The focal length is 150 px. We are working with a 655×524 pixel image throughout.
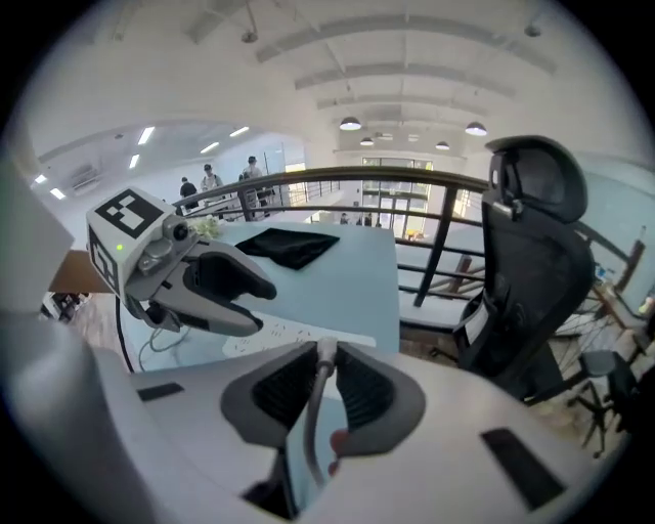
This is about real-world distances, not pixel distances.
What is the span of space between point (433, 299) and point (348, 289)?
1.126 m

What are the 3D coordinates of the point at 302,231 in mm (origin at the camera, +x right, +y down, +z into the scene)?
(-112, -129, 620)

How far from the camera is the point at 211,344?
0.217 metres

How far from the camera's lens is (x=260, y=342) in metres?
0.209

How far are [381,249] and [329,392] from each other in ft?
1.431

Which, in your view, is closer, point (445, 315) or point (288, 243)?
point (288, 243)

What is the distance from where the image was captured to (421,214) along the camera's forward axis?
0.778m

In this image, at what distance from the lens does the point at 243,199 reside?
109.6 cm

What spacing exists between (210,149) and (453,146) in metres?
8.636

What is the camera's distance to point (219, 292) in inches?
7.37

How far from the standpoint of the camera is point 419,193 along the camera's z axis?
17.536 feet

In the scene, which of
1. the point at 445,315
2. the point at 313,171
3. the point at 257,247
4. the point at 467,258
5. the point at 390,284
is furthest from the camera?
the point at 467,258

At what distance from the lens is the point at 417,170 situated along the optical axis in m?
0.636

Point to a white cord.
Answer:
[312,409]

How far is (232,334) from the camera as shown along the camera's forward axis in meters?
0.115

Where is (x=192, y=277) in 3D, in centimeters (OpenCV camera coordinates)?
(-14.5, 1.5, 13.2)

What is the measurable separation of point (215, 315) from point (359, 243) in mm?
493

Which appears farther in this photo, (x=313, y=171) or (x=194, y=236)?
(x=313, y=171)
